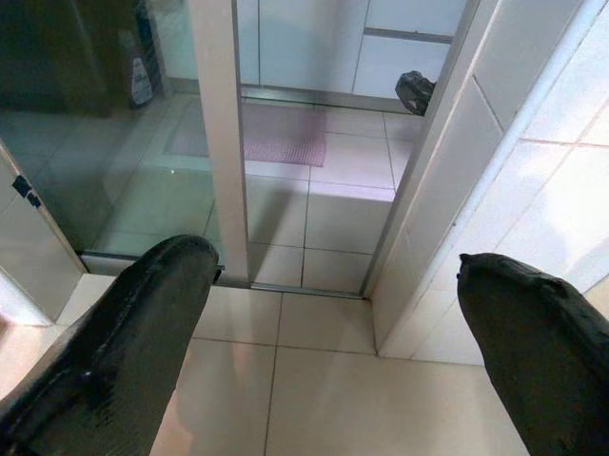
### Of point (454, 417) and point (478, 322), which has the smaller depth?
Point (478, 322) is closer to the camera.

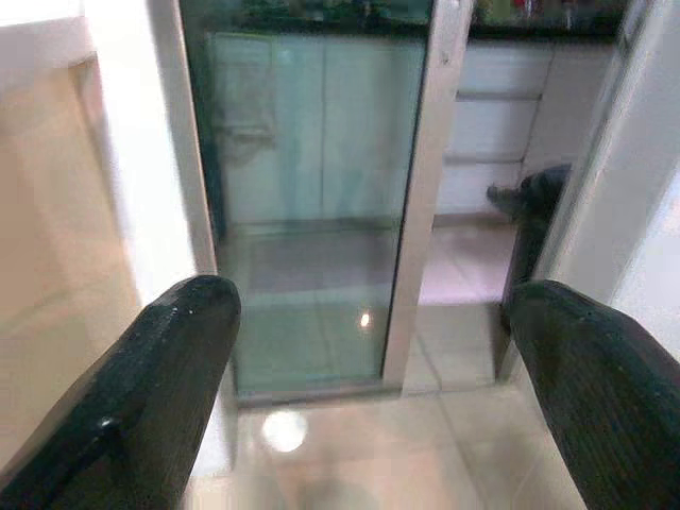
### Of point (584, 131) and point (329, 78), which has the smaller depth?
Point (329, 78) is closer to the camera.

